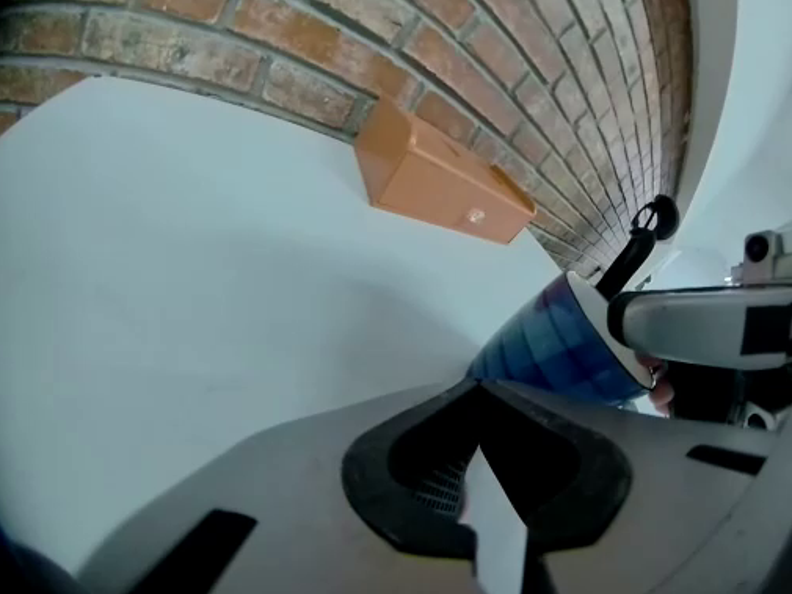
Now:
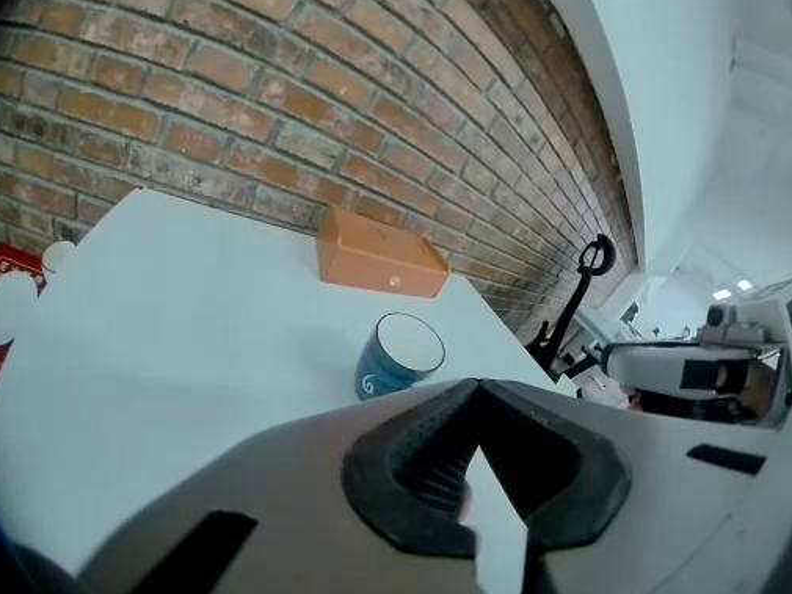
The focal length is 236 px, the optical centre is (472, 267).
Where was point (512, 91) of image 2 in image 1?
[624, 5]
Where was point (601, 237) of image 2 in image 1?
[661, 198]
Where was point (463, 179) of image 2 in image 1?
[553, 96]
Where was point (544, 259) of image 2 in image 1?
[597, 213]
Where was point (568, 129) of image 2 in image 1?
[662, 69]
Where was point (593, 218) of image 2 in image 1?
[651, 177]
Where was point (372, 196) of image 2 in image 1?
[441, 94]
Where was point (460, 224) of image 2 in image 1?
[534, 155]
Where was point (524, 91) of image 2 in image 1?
[635, 10]
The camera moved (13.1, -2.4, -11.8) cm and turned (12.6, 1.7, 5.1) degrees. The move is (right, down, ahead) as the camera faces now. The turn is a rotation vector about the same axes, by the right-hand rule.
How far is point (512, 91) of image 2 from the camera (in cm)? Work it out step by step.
In image 1: (624, 5)
Lens distortion: too large to triangulate
Depth by eye ≈ 46.3 cm
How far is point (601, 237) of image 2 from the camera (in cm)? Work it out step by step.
In image 1: (661, 198)
Lens distortion: too large to triangulate
Depth by eye ≈ 90.2 cm
